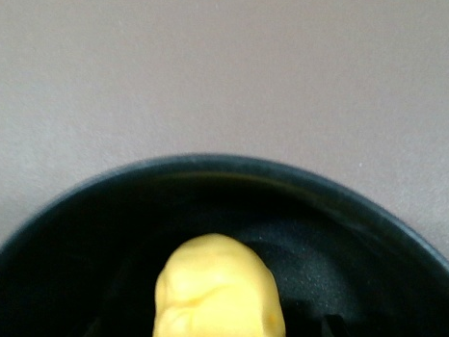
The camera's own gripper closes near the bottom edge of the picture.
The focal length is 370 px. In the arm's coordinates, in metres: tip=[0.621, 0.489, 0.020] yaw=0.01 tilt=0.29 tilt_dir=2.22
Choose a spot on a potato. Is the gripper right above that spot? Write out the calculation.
Potato: pixel (215, 312)
Where the gripper would land: (212, 323)
Error right in the image ≈ 0.008 m
Error up in the image ≈ 0.012 m
Image right, in the arm's axes = (cos(yaw), sin(yaw)) = (cos(0.01), sin(0.01)) = (1.000, 0.010)
Image up, in the arm's axes = (-sin(yaw), cos(yaw)) = (-0.010, 1.000)
Move = error right · image right + error up · image up = 0.008 · (1.000, 0.010) + 0.012 · (-0.010, 1.000) = (0.008, 0.012) m
New position = tip + move = (0.621, 0.489) + (0.008, 0.012) = (0.629, 0.501) m
Distance to move = √(0.008² + 0.012²) = 0.014 m
Lined up (within 0.02 m)? 0.014 < 0.02, so yes
